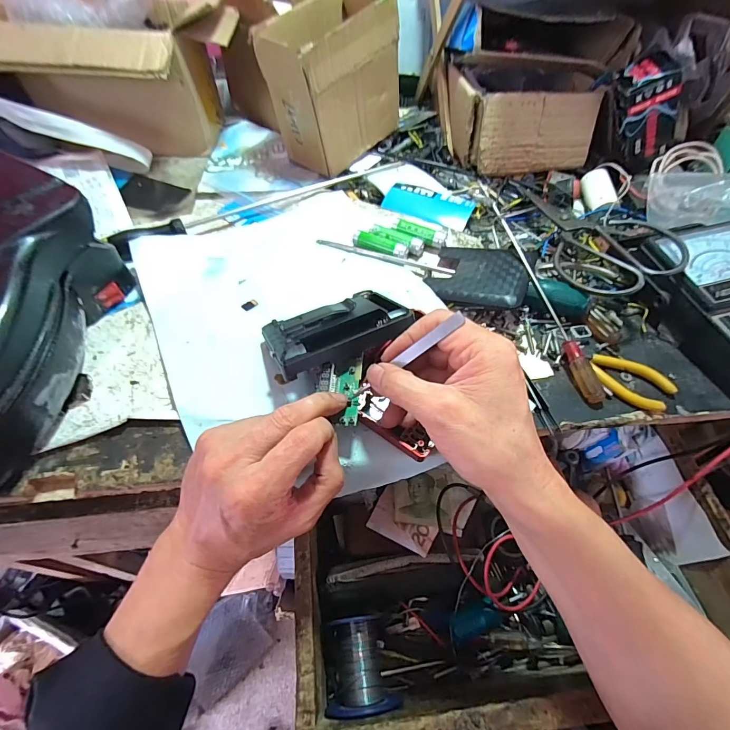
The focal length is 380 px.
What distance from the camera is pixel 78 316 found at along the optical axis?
1.068 feet

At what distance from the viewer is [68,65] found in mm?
412

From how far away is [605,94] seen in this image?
44.4cm

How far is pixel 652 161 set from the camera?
1.486ft

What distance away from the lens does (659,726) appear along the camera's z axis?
21.7 centimetres

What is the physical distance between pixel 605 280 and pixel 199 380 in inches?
16.35

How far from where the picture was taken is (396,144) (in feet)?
1.837

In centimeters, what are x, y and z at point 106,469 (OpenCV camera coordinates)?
(-19.7, 8.0, 28.7)

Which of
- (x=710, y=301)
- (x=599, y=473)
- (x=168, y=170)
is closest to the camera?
(x=710, y=301)

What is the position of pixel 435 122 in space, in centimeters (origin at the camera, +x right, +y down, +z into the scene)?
(10.5, -36.2, 56.2)

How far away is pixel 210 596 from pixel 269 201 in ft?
1.412

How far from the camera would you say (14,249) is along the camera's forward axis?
27.7 centimetres

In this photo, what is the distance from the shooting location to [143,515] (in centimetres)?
34.2

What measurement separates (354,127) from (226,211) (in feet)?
0.646

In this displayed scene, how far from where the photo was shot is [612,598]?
0.220 m

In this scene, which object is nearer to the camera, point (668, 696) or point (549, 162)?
point (668, 696)

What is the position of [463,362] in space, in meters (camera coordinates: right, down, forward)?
(0.062, -0.002, 0.236)

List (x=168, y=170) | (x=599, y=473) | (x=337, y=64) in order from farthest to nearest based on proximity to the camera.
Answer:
(x=168, y=170), (x=599, y=473), (x=337, y=64)

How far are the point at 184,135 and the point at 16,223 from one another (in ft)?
1.060

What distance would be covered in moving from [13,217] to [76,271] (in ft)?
0.190

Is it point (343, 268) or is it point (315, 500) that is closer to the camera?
point (315, 500)

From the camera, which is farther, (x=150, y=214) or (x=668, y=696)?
(x=150, y=214)

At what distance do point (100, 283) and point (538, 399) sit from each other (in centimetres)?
41.4
